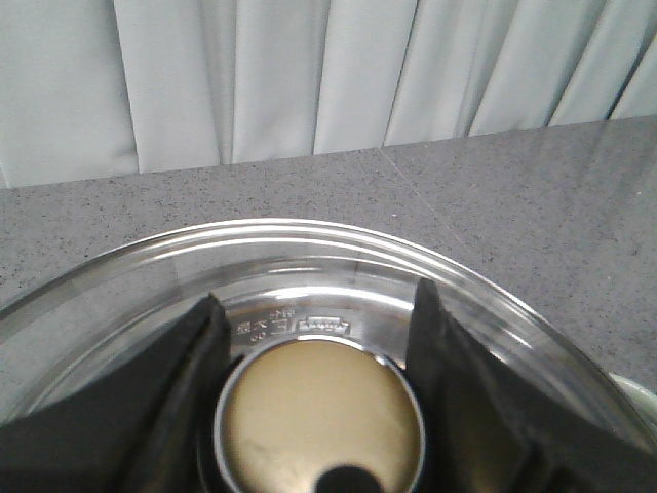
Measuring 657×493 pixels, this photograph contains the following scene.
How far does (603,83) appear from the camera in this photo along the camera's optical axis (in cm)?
69.3

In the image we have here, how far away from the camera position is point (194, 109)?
488 mm

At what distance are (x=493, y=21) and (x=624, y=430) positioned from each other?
0.508m

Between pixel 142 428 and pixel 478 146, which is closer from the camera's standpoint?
pixel 142 428

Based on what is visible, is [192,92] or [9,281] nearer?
[9,281]

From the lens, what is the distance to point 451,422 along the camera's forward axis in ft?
0.308

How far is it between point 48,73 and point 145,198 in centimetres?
13.1

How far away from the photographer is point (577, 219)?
0.539 metres

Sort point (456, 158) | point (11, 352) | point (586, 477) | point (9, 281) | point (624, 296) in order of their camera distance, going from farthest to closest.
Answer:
point (456, 158), point (624, 296), point (9, 281), point (11, 352), point (586, 477)

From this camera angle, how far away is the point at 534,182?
59.0 centimetres

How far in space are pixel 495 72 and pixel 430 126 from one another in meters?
0.097

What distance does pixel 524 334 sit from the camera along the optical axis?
0.567 ft

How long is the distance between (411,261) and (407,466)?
0.348 feet

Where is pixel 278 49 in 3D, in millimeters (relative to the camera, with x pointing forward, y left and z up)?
(488, 49, 168)

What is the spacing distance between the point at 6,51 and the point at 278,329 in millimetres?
363

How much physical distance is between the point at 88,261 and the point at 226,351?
0.082 meters

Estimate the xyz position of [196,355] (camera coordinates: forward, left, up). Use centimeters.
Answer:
(9.5, 2.5, -2.5)

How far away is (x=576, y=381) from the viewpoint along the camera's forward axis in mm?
159

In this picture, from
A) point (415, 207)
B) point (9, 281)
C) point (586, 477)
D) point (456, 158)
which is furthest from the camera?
point (456, 158)

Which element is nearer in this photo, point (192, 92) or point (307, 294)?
point (307, 294)

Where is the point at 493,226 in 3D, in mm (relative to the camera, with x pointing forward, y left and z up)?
(513, -166, -3)

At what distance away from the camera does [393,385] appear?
103 mm

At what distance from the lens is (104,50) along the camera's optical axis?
0.425 meters
